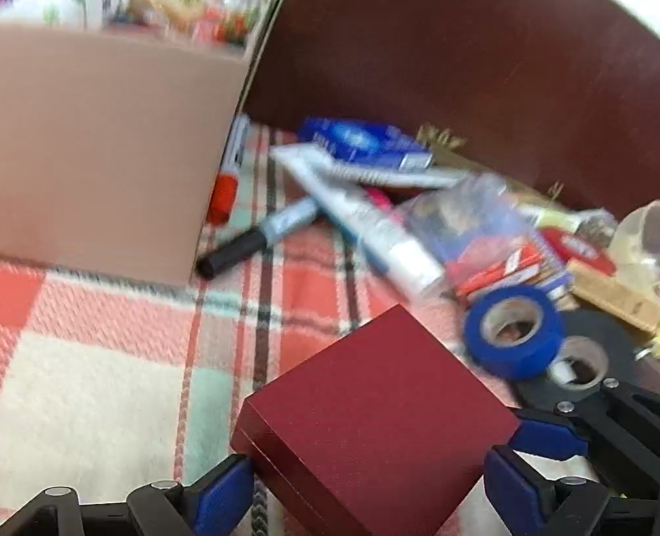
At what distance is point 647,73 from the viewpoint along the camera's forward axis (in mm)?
391

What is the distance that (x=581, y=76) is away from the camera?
40.1 cm

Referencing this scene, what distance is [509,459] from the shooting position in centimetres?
12.5

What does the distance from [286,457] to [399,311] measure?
7.4cm

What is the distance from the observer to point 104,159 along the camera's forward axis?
0.600 ft

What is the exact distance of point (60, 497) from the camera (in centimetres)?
8.3

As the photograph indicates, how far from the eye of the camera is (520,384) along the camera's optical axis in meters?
0.255

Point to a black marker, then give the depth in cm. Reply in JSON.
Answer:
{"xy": [258, 233], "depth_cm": 26.8}

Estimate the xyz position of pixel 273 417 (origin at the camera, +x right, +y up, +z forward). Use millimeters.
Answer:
(-17, -44, 139)

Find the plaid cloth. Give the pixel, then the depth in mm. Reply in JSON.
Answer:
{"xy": [19, 371], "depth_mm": 169}

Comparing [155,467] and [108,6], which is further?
[108,6]

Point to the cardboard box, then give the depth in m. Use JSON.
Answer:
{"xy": [19, 141], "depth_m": 0.170}

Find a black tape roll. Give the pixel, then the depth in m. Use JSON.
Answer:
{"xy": [582, 350], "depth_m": 0.257}

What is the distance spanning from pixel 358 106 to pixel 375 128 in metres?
0.034

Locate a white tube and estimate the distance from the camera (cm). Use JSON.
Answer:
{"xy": [365, 221], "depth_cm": 29.6}

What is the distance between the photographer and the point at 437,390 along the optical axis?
0.163 meters

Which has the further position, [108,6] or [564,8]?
[564,8]

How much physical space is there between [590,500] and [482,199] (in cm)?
17.6

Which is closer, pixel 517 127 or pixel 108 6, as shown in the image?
pixel 108 6

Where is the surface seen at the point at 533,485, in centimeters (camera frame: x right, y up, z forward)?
(5.0, -5.2, 10.4)

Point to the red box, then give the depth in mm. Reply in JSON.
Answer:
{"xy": [377, 430], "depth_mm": 146}

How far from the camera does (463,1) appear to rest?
1.195ft

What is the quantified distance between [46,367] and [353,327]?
0.155 metres
